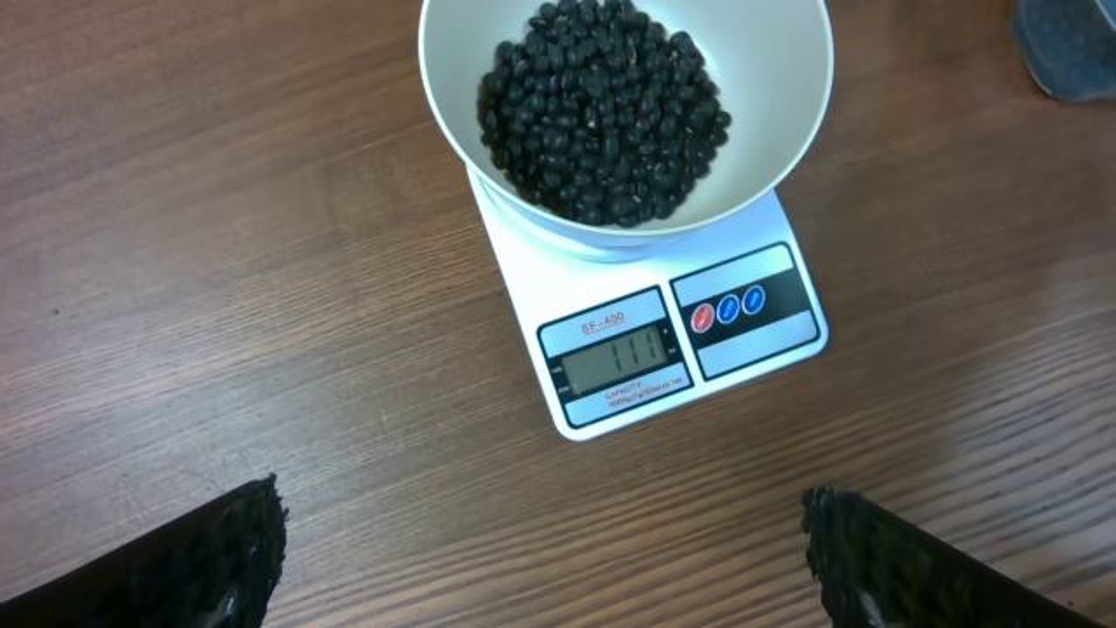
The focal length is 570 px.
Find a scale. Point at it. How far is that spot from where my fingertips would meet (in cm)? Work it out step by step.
Where the fingertips would meet: pixel (555, 515), depth ≈ 9.5 cm
Scale: pixel (660, 323), depth ≈ 29.2 cm
Ahead = object depth − fingertip depth = 29.2 − 9.5 = 19.7 cm
Right of the fingertips ≈ 5.2 cm
Down from the fingertips ≈ -2.9 cm
Distance = √(ahead² + right² + down²) = √(19.7² + 5.2² + (-2.9)²) = 20.6 cm
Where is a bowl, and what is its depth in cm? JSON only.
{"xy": [761, 37], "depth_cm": 26.5}
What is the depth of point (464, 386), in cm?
30.3
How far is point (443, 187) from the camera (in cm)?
32.2
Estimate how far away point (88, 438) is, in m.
0.294
